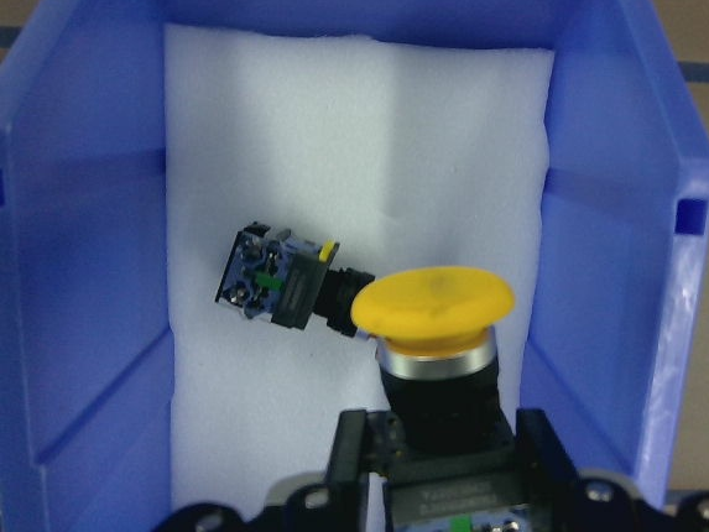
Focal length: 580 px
Prompt: Could you estimate how far the blue bin is from the camera, in centimeters?
Response: ~19.3 centimetres

Prompt: What distance separates the yellow button at pixel <436, 312> from the blue bin at pixel <87, 343>, in centimeters?
Response: ~12.5 centimetres

Prompt: Roughly how long would you say the yellow button at pixel <436, 312> is, in centimeters?
Response: ~4.3 centimetres

